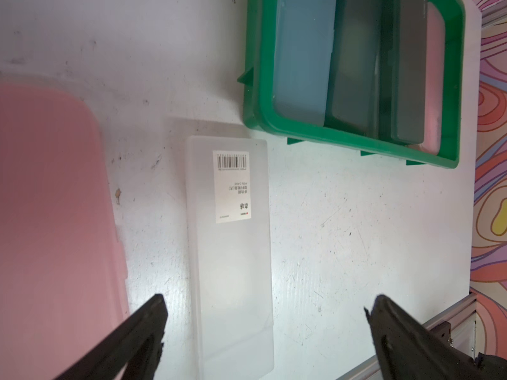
To be in line with the label at <232, 162>, the fingertips should slide 1.2 inches left.
Distance from the claw tips to the pink plastic pencil case at <46, 271> is estimated at 5.5 inches.
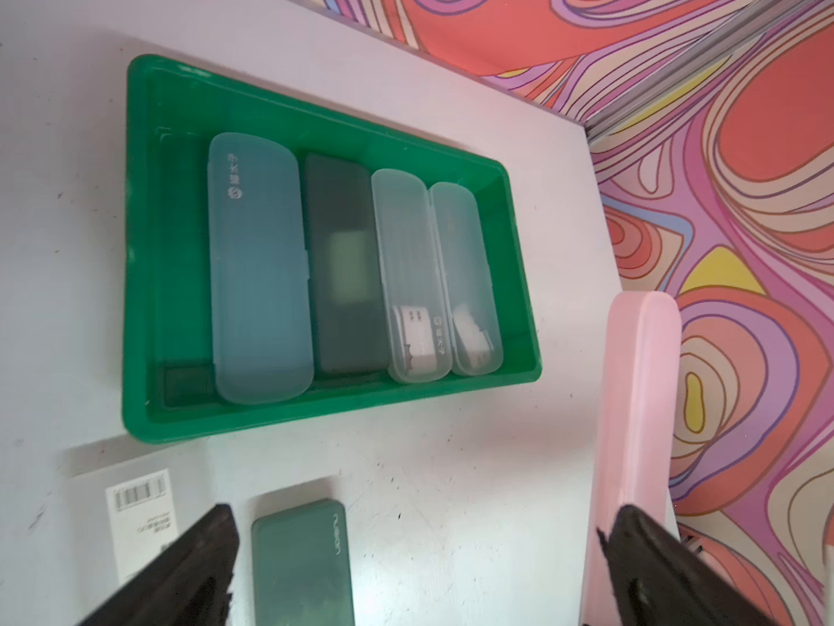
To be in line with the label at <137, 500>, the fingertips should slide 6.9 inches left.
Distance from the claw tips to the pink plastic pencil case at <644, 317> is estimated at 6.3 inches.
